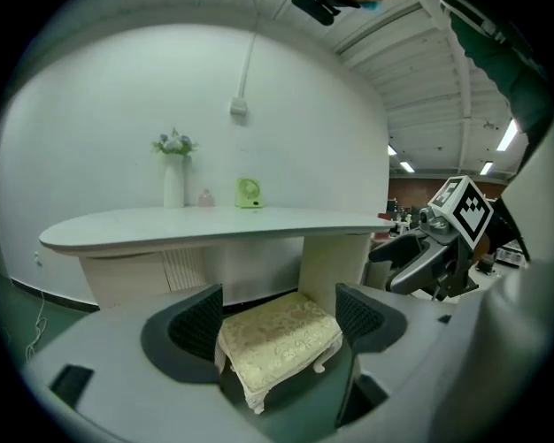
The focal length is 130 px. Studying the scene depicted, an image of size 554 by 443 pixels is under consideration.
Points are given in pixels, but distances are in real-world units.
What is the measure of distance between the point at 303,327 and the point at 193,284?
26.88 inches

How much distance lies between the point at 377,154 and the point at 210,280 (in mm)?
2055

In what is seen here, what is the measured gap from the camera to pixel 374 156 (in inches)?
48.81

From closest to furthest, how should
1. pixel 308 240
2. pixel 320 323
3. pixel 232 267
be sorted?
pixel 320 323
pixel 308 240
pixel 232 267

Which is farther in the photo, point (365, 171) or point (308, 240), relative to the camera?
point (365, 171)

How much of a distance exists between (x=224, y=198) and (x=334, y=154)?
2.961ft

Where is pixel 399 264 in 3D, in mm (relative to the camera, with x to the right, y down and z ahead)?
(223, 80, 185)

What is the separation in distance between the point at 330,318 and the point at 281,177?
0.759 m

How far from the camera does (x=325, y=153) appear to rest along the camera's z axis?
0.915 m

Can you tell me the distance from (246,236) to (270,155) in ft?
2.214

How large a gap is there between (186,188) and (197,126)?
332 millimetres

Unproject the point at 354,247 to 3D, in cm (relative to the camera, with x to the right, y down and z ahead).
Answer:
(26.1, 8.7, 40.9)

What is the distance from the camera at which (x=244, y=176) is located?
2.324 ft

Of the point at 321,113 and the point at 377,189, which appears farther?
the point at 377,189

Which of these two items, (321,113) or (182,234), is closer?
(182,234)

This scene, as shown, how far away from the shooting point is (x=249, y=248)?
0.803m

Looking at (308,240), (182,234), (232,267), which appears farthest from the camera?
(232,267)

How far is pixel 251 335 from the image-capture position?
0.313 meters

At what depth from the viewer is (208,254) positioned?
0.701 meters

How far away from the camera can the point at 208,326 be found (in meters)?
0.065

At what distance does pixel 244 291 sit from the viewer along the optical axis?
2.777 ft

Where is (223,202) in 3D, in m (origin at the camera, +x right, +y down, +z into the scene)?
(-0.288, -0.105, 0.686)

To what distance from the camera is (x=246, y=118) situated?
643 mm
